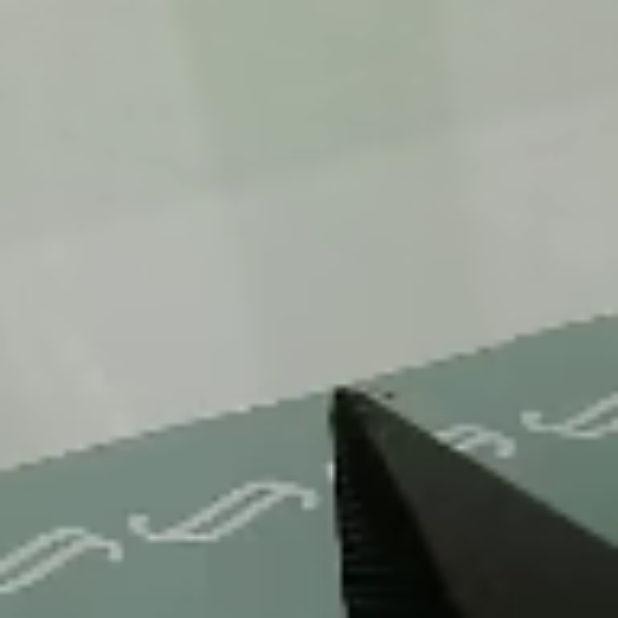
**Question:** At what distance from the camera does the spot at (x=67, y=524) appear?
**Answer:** It's about 26.2 centimeters away.

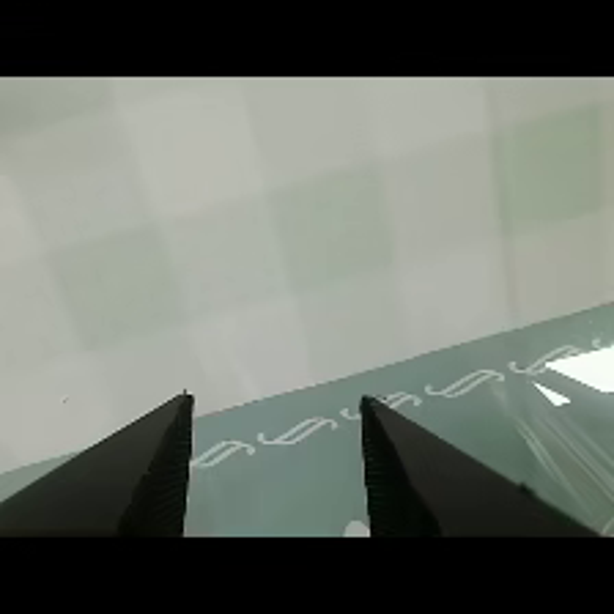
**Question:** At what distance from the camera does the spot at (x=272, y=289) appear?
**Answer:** It's about 23.7 centimeters away.

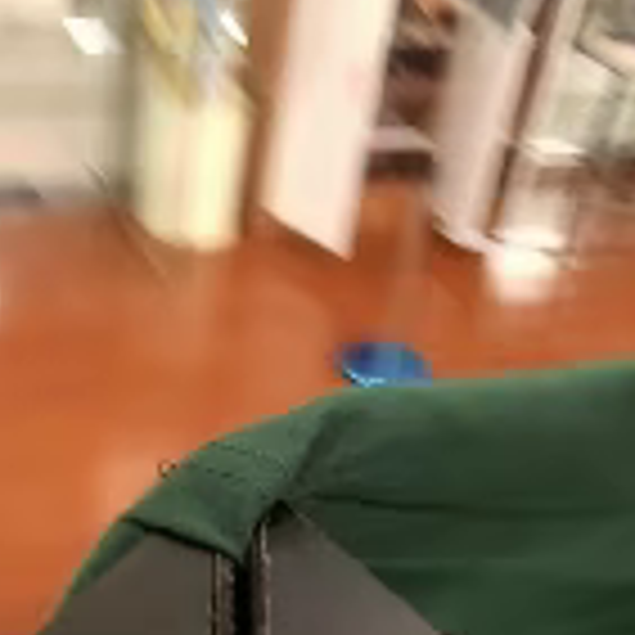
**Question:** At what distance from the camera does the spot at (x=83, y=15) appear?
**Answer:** It's about 284.4 centimeters away.

